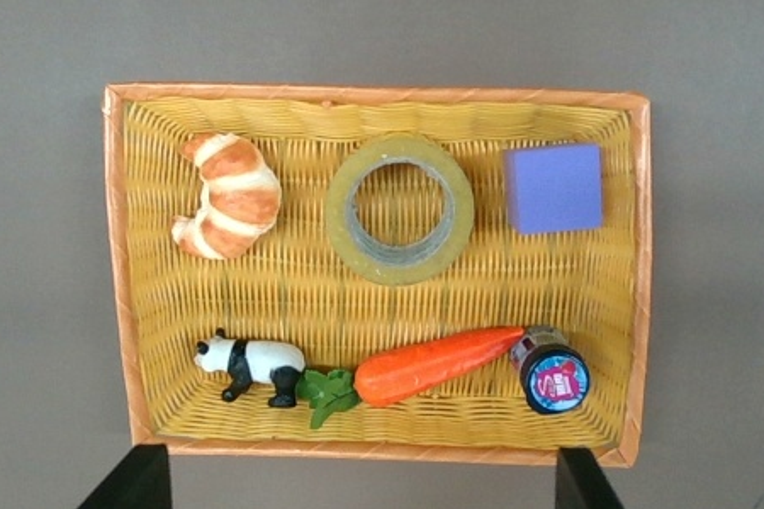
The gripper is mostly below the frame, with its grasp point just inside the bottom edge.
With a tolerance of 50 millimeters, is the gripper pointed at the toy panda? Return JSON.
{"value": false}

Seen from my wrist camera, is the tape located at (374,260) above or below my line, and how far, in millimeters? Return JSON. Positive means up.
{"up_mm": 16}

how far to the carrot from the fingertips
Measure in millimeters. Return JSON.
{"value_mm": 359}

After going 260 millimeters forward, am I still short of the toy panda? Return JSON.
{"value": true}

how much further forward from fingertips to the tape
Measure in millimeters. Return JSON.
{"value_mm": 333}

